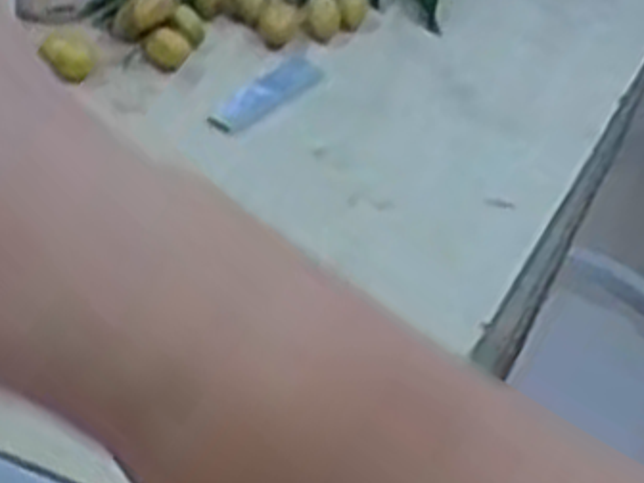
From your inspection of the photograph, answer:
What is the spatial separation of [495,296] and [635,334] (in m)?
0.502

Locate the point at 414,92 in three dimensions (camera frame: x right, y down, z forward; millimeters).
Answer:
(48, -77, 795)

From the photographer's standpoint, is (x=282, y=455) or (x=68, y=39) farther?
(x=68, y=39)

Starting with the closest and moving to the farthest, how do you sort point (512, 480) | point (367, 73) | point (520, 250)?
1. point (512, 480)
2. point (520, 250)
3. point (367, 73)

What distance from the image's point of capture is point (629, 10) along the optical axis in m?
0.883

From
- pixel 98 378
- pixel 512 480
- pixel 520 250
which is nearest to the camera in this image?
pixel 98 378

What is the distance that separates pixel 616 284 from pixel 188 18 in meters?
0.502

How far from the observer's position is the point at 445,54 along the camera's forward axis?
2.706ft

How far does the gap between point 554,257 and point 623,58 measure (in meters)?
0.149

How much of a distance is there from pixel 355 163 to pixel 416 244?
58 millimetres

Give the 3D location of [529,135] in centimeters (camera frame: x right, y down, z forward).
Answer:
(10.5, -5.4, 78.6)

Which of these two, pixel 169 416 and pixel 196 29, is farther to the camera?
pixel 196 29

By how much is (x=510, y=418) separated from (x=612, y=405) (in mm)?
912

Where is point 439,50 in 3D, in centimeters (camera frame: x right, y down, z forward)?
(6.3, -10.3, 82.9)

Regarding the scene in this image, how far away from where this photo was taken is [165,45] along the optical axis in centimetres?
79.6

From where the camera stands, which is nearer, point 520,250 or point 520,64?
point 520,250

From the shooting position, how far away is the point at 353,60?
32.13 inches

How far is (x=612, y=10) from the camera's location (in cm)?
88.0

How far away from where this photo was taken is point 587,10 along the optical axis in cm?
87.4

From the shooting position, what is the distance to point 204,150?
746mm

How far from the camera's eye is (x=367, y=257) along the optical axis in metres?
0.714

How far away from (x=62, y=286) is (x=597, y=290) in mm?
1002

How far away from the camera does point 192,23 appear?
80.6 cm
